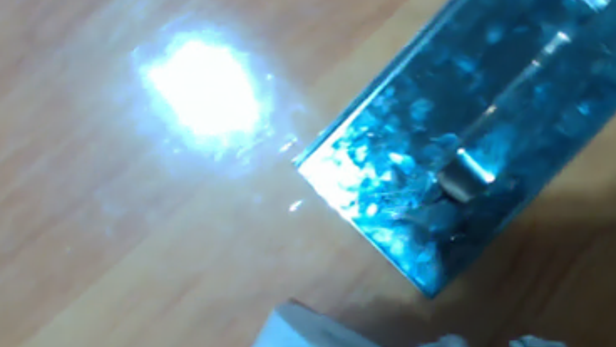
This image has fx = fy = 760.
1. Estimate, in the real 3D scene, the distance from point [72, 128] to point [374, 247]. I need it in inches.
I'd say 6.3 inches.
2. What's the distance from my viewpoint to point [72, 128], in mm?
Roughly 383 millimeters from the viewpoint.
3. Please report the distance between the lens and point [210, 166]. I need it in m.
Somewhere near 0.385 meters.
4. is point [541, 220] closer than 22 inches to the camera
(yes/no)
Yes
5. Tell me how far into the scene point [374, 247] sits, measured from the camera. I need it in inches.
15.3 inches or so.
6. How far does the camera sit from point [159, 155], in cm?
Around 38.4 centimeters.
